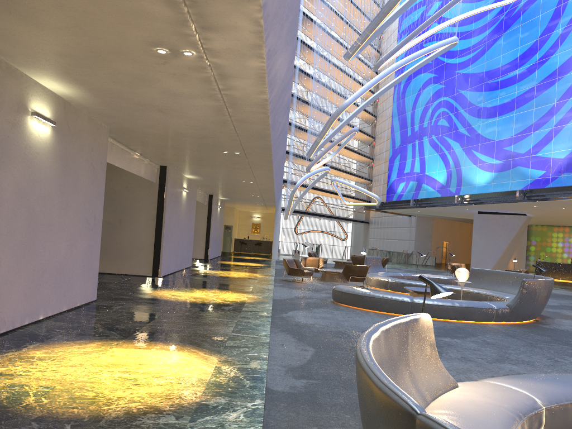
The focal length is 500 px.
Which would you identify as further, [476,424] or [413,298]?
[413,298]

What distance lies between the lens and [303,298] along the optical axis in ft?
40.8

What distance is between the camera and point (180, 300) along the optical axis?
10.6m

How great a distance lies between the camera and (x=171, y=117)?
28.2 feet

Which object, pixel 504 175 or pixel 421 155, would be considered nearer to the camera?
pixel 504 175

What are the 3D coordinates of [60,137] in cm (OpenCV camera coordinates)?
(-352, -147, 773)

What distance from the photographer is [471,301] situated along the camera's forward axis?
415 inches

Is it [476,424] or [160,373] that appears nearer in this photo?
[476,424]

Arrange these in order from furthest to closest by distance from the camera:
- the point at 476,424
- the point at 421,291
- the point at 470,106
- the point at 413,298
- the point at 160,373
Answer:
the point at 470,106
the point at 421,291
the point at 413,298
the point at 160,373
the point at 476,424

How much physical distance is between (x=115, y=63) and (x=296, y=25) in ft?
7.31

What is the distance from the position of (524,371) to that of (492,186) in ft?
82.4

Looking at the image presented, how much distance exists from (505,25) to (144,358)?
30.9m

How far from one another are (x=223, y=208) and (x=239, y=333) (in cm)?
2375

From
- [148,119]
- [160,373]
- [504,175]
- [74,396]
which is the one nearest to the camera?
[74,396]

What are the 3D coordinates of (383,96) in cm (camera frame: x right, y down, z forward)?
(1144, -1585, 5811)

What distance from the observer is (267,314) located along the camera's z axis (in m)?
9.61

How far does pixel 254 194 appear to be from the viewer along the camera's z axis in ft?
78.4

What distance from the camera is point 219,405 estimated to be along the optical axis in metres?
4.40

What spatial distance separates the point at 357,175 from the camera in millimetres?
56862

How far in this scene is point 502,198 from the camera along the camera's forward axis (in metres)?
27.5

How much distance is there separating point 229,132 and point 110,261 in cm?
771

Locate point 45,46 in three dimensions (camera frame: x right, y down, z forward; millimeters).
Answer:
(-2670, -2051, 5496)

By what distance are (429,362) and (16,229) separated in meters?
5.56
